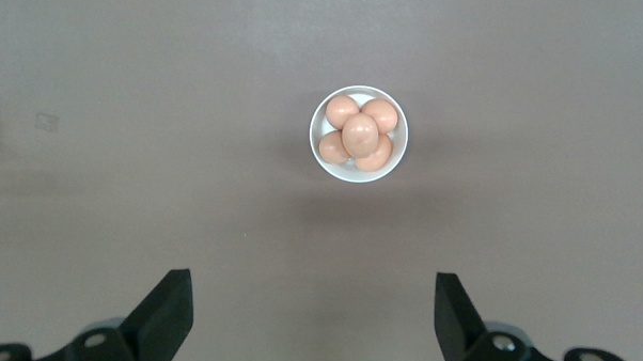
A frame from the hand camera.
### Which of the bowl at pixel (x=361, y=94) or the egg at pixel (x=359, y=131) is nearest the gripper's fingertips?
the egg

